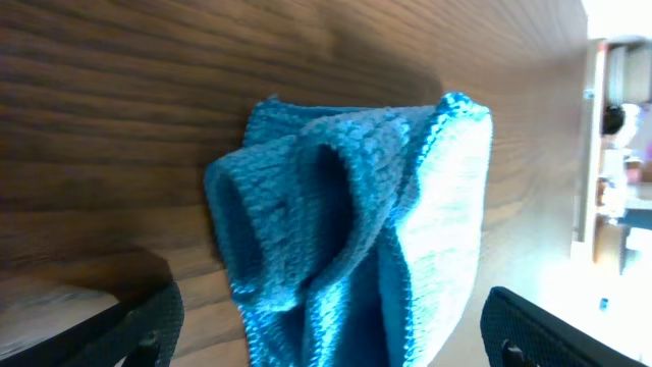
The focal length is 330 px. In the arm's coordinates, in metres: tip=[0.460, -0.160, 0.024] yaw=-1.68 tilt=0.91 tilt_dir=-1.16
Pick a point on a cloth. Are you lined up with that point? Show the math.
Cloth: at (377, 300)
Where the gripper would land, going straight down: (325, 301)
Offset right in the image ≈ 0.023 m
Offset up in the image ≈ -0.007 m
Image right, in the arm's axes = (cos(yaw), sin(yaw)) = (cos(-1.68), sin(-1.68)) = (-0.109, -0.994)
Image up, in the arm's axes = (-sin(yaw), cos(yaw)) = (0.994, -0.109)
Move = offset right * image right + offset up * image up = 0.023 * (-0.109, -0.994) + (-0.007) * (0.994, -0.109) = (-0.009, -0.022) m
Goal = tip + move = (0.460, -0.160) + (-0.009, -0.022) = (0.451, -0.182) m
Distance to move = sqrt((-0.009)^2 + (-0.022)^2) = 0.024 m
Lined up (within 0.02 m)? 0.024 >= 0.02, so no
